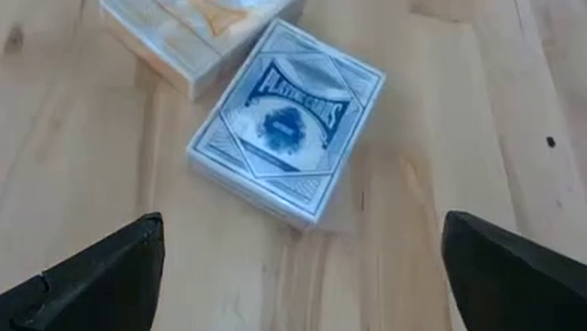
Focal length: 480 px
1. Looking at this photo, what's the depth of the blue-printed pack near (277, 134)?
[a] 0.485 metres
[b] 1.063 metres
[c] 0.101 metres
[d] 0.222 metres
d
